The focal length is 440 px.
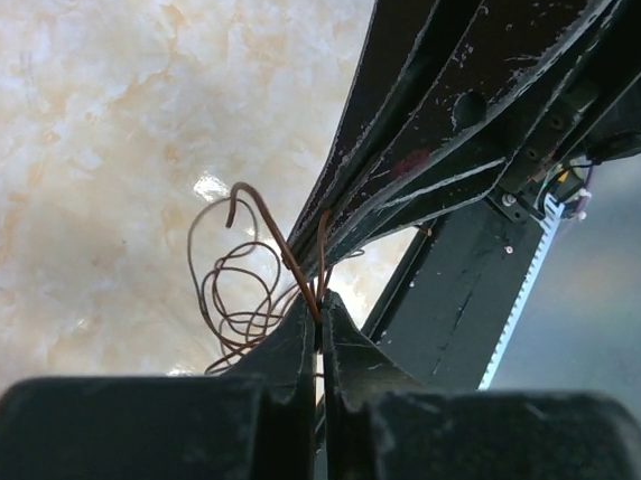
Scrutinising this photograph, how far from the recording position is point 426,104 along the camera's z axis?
11.3 centimetres

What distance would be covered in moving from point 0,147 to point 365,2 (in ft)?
1.113

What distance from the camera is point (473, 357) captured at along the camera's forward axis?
0.414 m

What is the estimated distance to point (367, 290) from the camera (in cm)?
38.2

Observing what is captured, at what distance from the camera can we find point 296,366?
8.4 cm

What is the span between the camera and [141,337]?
298 mm

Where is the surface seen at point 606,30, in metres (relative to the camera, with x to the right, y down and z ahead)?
(0.075, -0.055, 0.115)

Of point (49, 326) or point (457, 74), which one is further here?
point (49, 326)

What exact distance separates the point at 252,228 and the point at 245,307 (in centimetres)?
6.1

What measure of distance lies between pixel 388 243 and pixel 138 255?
0.694 feet

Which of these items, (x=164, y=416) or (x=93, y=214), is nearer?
(x=164, y=416)

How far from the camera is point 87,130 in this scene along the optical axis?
0.993ft

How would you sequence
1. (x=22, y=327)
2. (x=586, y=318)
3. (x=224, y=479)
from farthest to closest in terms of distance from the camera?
1. (x=586, y=318)
2. (x=22, y=327)
3. (x=224, y=479)

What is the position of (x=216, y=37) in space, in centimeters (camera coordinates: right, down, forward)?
(-8.4, -16.5, 35.5)

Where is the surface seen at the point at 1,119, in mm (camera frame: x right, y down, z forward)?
(-207, -79, 281)

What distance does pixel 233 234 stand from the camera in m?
0.337

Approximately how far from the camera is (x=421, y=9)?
10.5 cm

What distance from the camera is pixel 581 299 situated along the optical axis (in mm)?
499

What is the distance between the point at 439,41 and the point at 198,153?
25.7 cm

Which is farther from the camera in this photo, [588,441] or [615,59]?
[615,59]

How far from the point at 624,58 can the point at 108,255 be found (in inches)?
11.62

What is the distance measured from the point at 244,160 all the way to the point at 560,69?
271mm

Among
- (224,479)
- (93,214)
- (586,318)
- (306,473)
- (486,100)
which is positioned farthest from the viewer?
(586,318)
